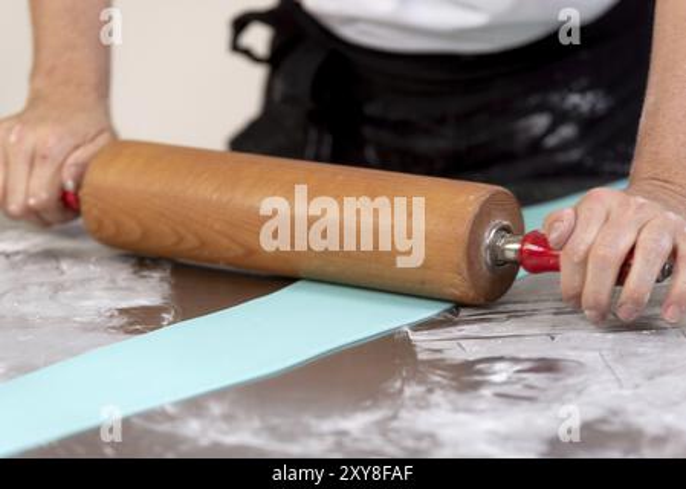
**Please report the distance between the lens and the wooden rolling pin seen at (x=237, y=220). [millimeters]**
Around 1291 millimeters

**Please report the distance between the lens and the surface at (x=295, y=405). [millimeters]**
Around 1068 millimeters

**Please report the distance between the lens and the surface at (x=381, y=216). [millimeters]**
Around 1239 millimeters

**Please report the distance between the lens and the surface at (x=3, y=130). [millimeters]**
Around 1433 millimeters

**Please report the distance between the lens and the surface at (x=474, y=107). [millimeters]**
Around 1521 millimeters

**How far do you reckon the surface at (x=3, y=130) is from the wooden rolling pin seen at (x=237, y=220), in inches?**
Around 9.3 inches

